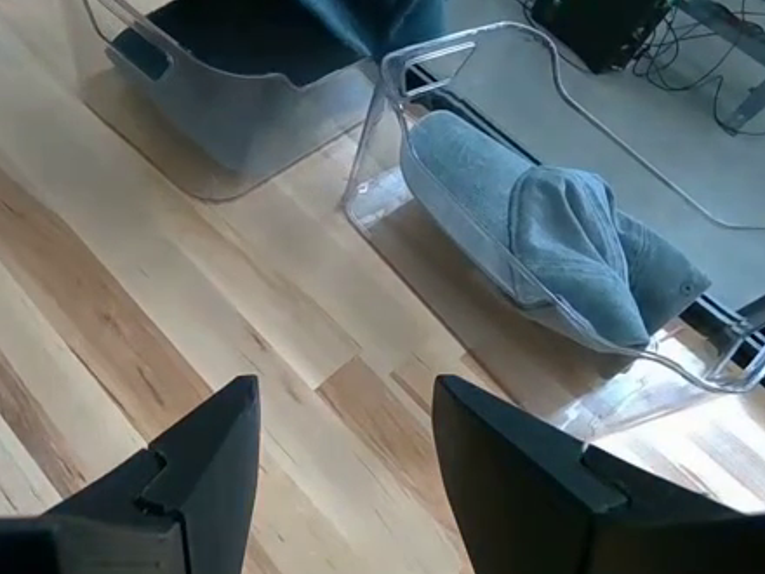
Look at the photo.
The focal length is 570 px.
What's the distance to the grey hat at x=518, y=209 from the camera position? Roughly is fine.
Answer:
about 33 centimeters
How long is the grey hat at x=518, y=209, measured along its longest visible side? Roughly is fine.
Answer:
about 21 centimeters
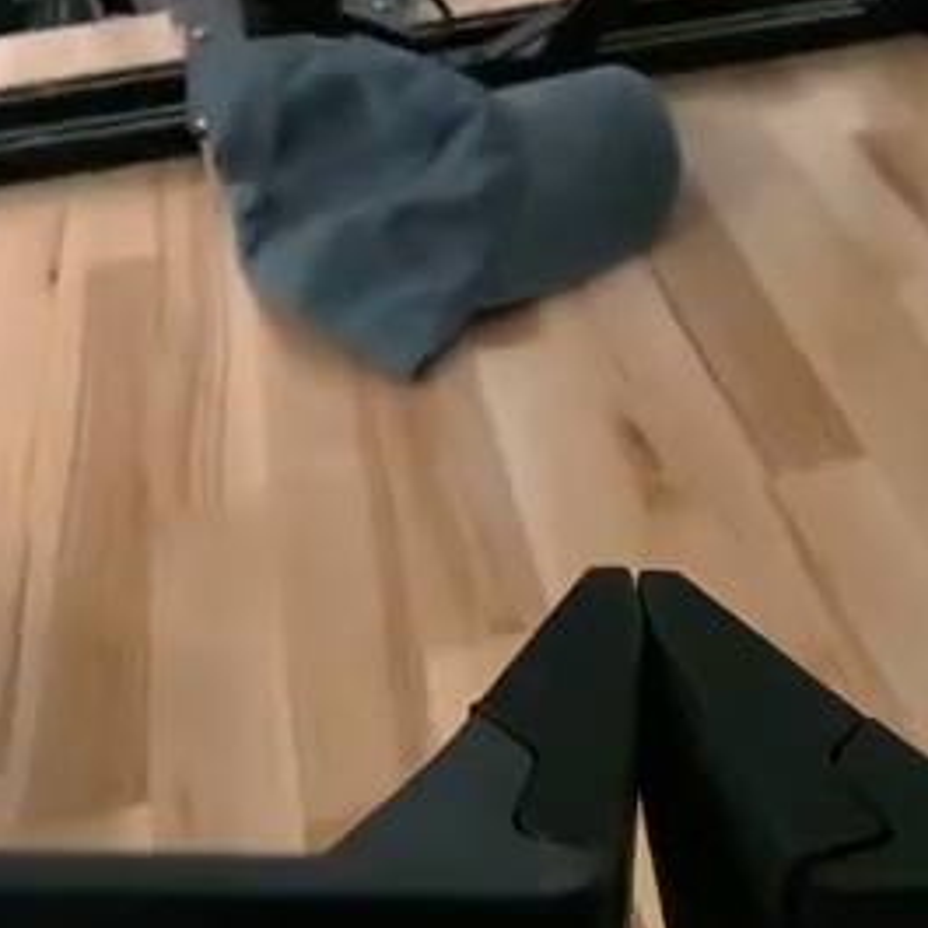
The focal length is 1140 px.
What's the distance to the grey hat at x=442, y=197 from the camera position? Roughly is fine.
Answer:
about 48 centimeters
